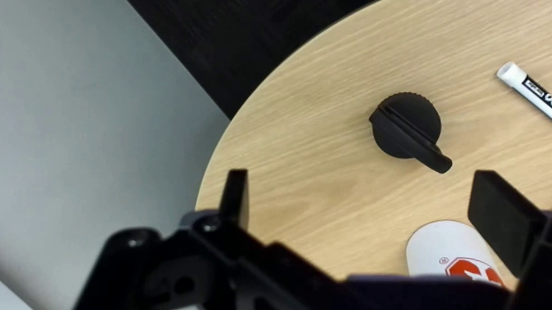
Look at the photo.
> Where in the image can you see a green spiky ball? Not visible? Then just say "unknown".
unknown
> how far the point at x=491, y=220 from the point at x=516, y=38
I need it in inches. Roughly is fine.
12in.
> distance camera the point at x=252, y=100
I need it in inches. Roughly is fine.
17in.
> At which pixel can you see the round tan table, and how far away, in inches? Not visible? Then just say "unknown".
x=304, y=104, 17in
